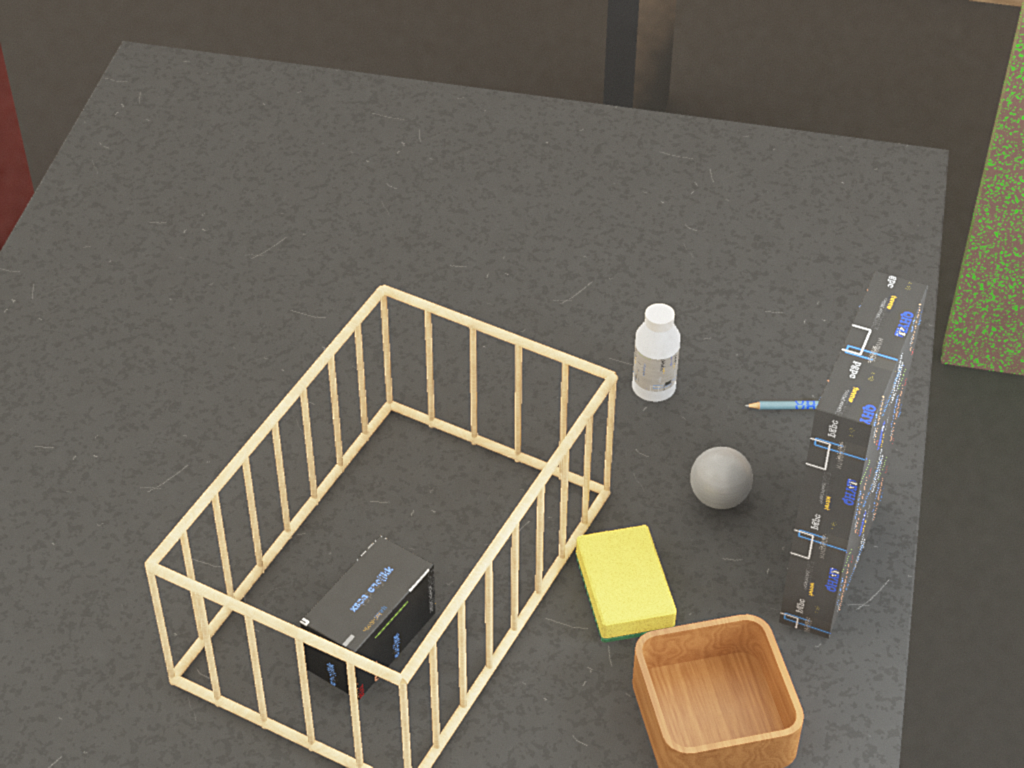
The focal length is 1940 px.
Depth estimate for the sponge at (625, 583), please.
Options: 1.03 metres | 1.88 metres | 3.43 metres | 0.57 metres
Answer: 1.88 metres
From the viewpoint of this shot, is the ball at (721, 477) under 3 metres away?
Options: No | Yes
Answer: Yes
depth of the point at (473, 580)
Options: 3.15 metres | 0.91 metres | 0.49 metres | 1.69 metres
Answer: 1.69 metres
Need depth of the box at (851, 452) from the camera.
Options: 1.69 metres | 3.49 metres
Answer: 1.69 metres
